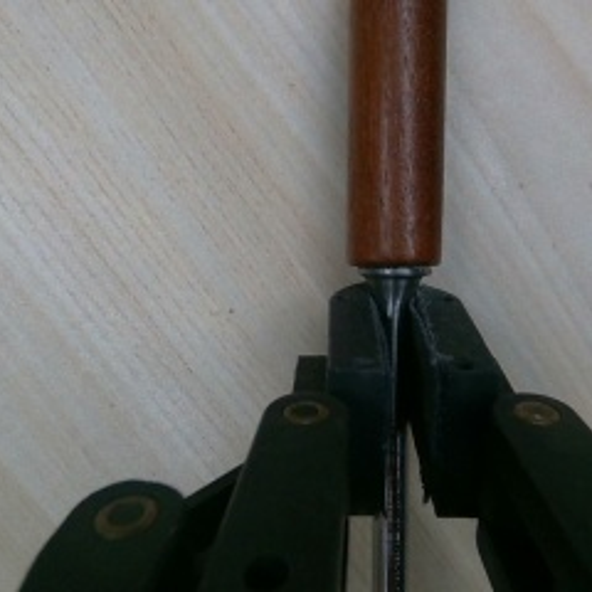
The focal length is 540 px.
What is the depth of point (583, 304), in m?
0.118
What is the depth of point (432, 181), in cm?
8.4
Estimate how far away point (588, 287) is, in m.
0.118
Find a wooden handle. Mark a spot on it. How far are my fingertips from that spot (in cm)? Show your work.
Where the fingertips would meet: at (386, 326), depth ≈ 11.2 cm
Wooden handle: at (398, 25), depth ≈ 8.0 cm
Ahead = object depth − fingertip depth = 8.0 − 11.2 = -3.2 cm
Right of the fingertips ≈ -0.1 cm
Down from the fingertips ≈ -4.7 cm
Total distance = √(ahead² + right² + down²) = √((-3.2)² + (-0.1)² + (-4.7)²) = 5.7 cm
